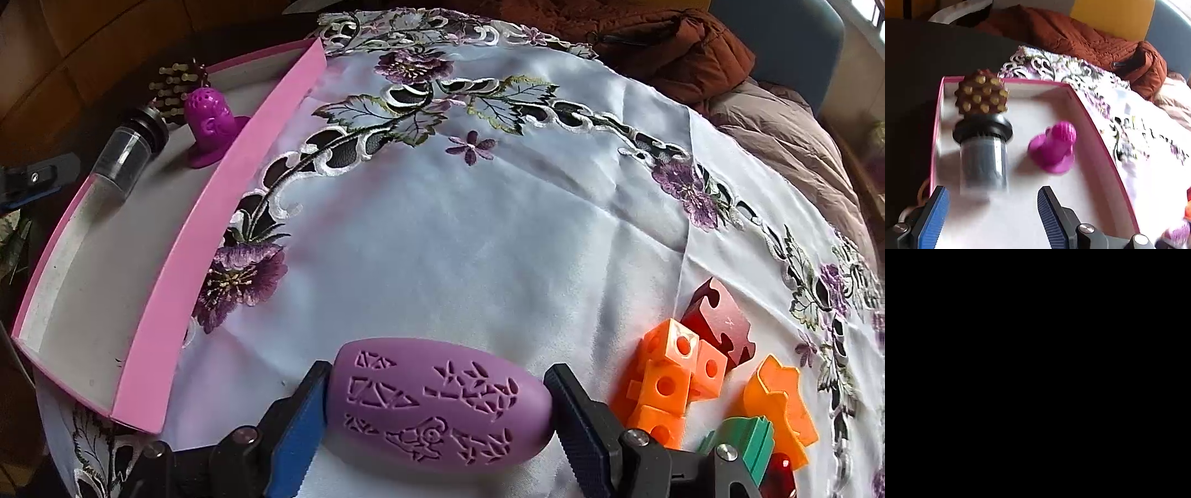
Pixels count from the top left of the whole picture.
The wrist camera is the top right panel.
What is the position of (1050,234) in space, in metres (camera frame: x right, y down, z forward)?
(0.009, 0.054, 0.088)

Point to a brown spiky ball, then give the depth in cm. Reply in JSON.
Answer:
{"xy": [982, 94], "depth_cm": 20.5}

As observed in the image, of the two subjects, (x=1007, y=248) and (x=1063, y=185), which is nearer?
(x=1007, y=248)

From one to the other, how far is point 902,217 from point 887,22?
1.801 feet

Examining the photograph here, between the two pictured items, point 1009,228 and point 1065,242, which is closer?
point 1065,242

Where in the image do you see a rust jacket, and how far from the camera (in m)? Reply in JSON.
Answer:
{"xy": [1093, 48], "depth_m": 0.668}

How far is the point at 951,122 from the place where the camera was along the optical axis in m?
0.22

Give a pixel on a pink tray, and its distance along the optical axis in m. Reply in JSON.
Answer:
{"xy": [1090, 145], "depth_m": 0.249}

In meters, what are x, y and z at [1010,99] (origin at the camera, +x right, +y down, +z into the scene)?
(-0.039, -0.036, 0.276)

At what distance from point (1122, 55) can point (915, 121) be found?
2.278 feet

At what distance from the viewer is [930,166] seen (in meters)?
0.14

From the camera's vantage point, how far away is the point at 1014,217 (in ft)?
0.55

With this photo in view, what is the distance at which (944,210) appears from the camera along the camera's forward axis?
0.310 feet

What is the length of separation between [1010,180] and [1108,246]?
0.455ft

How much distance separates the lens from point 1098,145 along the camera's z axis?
0.24 meters

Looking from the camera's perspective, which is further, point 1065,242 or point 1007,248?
point 1007,248

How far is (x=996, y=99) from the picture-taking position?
8.47 inches

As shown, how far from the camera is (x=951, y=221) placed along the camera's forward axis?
5.67 inches

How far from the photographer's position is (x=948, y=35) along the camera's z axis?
14.92 inches

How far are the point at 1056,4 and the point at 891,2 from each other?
32.66 inches
